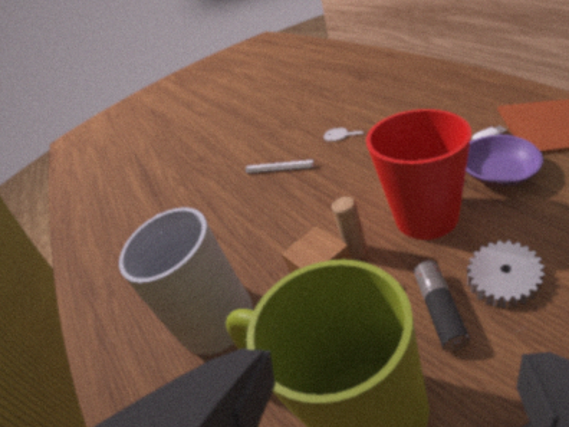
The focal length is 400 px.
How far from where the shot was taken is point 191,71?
0.911 metres

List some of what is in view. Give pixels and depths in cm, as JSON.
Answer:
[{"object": "block", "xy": [315, 250], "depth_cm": 28.4}, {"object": "mug", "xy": [338, 351], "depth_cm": 22.4}, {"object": "cylinder", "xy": [349, 226], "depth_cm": 29.0}, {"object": "gear", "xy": [505, 275], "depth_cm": 24.0}, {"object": "battery", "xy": [441, 306], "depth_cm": 23.3}, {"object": "cup", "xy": [424, 183], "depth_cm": 25.8}]

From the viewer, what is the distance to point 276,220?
1.250 ft

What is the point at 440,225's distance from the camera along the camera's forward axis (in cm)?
28.9

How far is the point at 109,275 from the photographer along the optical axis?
1.309ft

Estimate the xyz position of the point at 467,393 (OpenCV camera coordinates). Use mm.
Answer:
(100, 107, 201)

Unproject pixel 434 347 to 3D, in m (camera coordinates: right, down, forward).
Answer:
(0.091, 0.086, 0.233)

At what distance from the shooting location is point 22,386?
490 millimetres

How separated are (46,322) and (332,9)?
3.518ft

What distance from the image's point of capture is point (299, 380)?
0.669ft

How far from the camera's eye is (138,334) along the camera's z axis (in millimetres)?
324

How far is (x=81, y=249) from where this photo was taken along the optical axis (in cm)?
45.6

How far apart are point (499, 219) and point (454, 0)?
62.7cm
